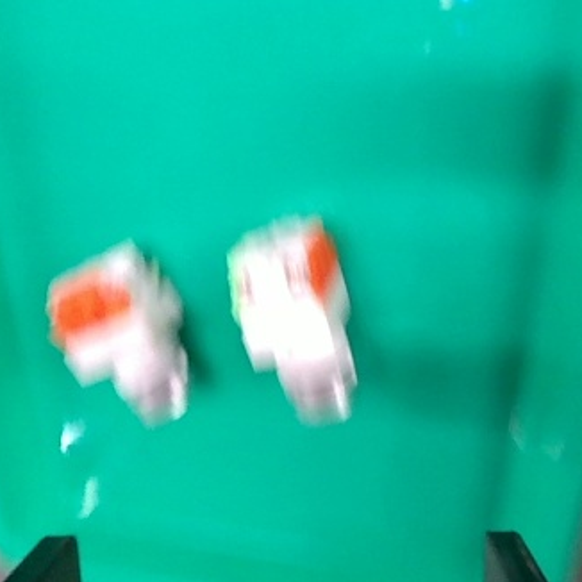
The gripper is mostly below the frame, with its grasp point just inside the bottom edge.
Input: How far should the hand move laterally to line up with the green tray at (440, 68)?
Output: 0.046 meters to the right
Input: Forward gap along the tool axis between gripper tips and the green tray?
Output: 0.071 meters
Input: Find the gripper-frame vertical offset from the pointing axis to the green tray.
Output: 0.137 meters up
